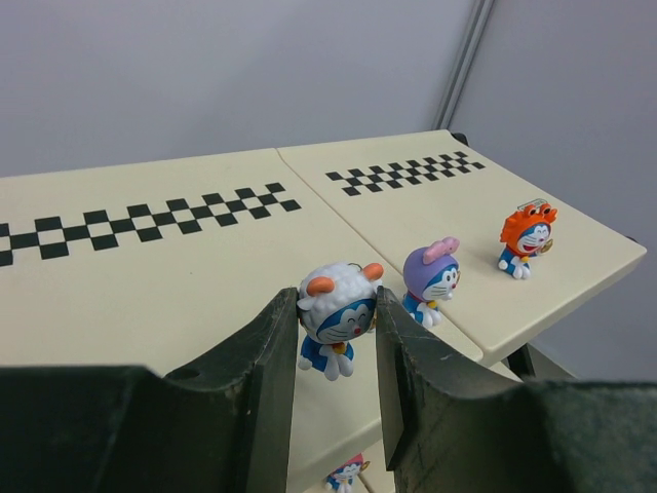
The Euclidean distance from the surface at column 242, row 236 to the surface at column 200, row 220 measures 31 mm.
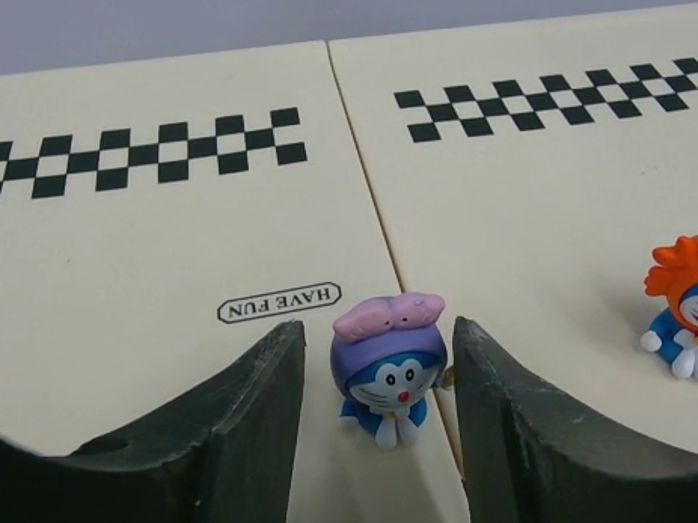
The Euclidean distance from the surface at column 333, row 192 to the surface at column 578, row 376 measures 113 mm.
